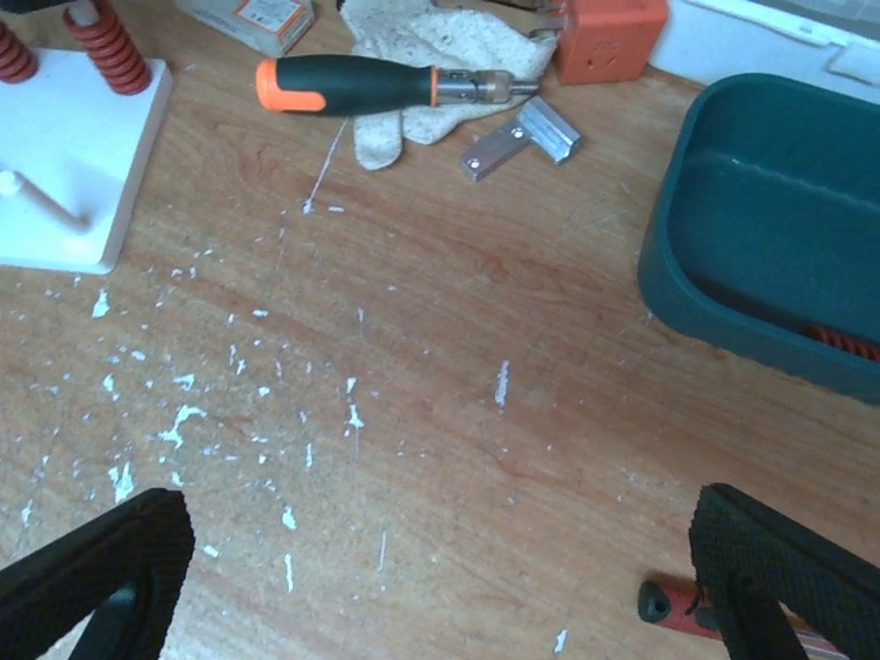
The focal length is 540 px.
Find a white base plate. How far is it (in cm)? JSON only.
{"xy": [80, 138], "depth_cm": 35.2}
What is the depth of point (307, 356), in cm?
32.3
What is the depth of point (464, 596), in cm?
28.4
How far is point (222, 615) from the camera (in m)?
0.28
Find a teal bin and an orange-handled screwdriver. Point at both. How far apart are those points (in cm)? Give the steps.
Teal bin: pixel (759, 261), depth ≈ 34.5 cm
Orange-handled screwdriver: pixel (334, 85), depth ≈ 34.2 cm
Difference in the image plane ≈ 29.8 cm
Depth difference = 34.5 − 34.2 = 0.3 cm
Distance = √(difference in the image plane² + depth difference²) = √(29.8² + 0.3²) = 29.8 cm
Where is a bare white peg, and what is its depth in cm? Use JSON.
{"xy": [22, 186], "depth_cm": 27.7}
